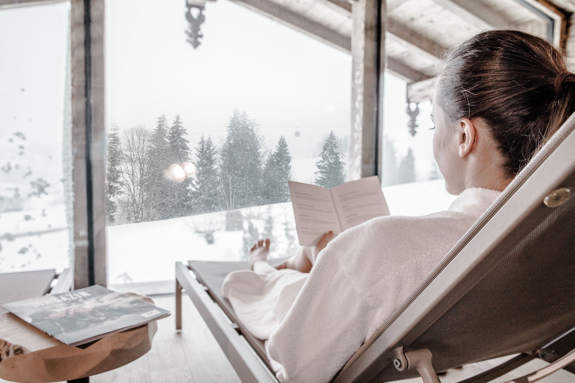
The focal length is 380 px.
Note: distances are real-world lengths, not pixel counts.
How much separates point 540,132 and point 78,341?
0.99 m

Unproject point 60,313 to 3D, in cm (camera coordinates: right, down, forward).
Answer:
(-59, 32, 100)

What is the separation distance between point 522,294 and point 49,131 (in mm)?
2290

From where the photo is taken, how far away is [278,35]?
2.46 metres

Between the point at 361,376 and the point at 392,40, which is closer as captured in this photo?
the point at 361,376

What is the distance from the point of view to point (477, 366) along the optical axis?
4.56 feet

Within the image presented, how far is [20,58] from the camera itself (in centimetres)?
202

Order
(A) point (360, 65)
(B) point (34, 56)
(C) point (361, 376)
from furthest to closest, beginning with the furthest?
(A) point (360, 65) → (B) point (34, 56) → (C) point (361, 376)

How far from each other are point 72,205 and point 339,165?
1.47 metres

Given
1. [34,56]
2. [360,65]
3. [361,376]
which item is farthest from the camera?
[360,65]

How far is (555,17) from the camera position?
9.50 feet

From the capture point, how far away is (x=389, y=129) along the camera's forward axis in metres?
2.88

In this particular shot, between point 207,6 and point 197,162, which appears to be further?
point 207,6

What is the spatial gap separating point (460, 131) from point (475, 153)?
0.05 metres

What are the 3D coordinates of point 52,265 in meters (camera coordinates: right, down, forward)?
(-1.32, 0.42, 2.16)

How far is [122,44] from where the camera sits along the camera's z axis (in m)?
2.11

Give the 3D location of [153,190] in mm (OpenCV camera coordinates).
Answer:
(-466, -3, 1344)

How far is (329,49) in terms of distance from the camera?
269 cm

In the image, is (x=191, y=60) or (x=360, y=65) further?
(x=360, y=65)

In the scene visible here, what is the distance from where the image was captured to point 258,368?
0.76 meters

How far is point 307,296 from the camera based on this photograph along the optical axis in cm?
64

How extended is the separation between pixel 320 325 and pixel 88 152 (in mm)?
1897

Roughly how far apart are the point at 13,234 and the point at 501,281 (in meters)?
2.34
